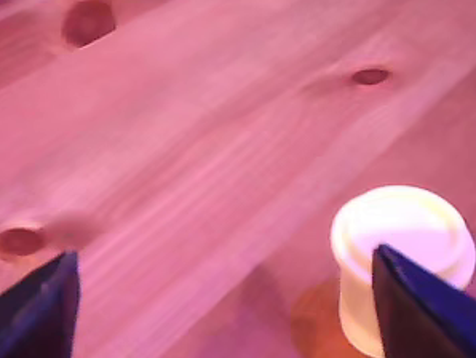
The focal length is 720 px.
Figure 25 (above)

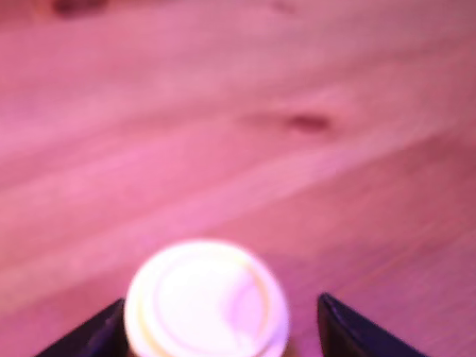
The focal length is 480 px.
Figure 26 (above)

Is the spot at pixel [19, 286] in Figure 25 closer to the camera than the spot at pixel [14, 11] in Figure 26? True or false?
true

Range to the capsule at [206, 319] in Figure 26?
9 centimeters

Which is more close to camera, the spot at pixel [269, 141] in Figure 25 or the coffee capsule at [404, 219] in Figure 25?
the coffee capsule at [404, 219] in Figure 25

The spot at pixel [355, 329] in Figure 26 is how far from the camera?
11 centimeters

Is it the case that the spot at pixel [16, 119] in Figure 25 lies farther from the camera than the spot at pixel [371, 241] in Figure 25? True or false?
true

